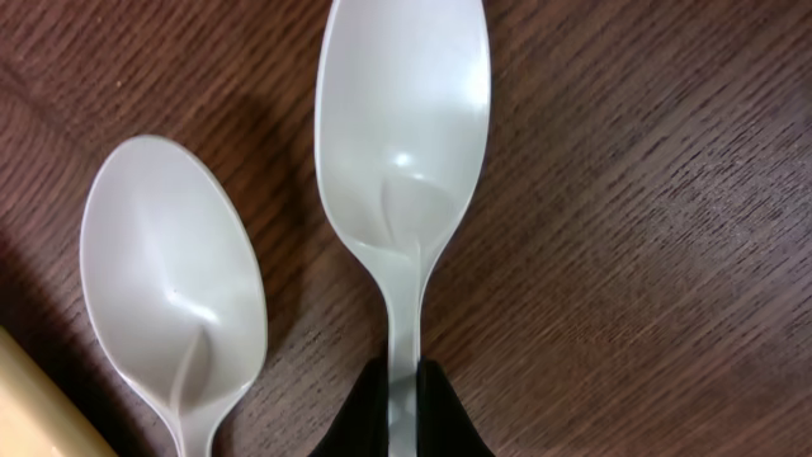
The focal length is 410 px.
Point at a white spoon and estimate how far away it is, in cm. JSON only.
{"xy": [170, 271], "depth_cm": 8.4}
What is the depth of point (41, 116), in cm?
8.7
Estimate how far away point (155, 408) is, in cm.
8.9
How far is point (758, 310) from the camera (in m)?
0.095
